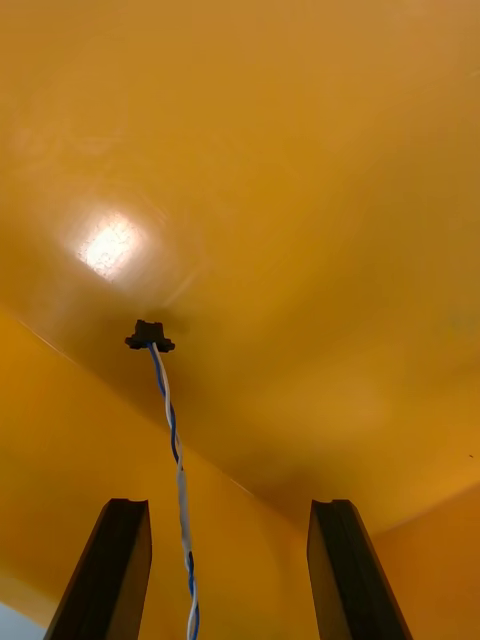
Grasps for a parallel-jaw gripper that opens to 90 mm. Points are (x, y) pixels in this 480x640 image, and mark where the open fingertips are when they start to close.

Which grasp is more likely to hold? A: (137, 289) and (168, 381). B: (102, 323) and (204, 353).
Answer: B

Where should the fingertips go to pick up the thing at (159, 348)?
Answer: [[97, 320], [210, 357]]

